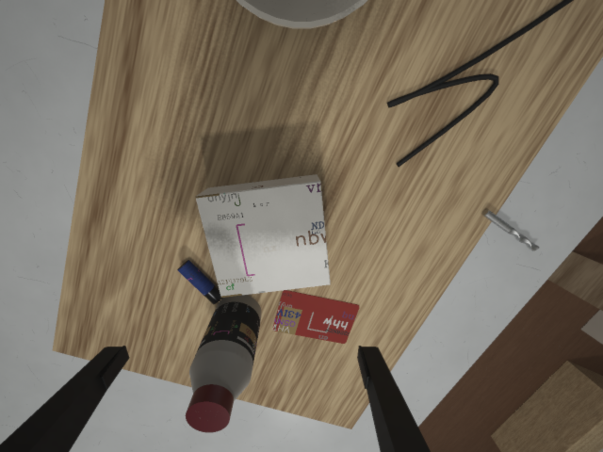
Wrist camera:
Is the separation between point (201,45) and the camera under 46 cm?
yes
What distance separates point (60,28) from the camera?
20.1 cm
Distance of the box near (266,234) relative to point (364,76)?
15.2 cm
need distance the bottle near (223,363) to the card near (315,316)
11.7 cm
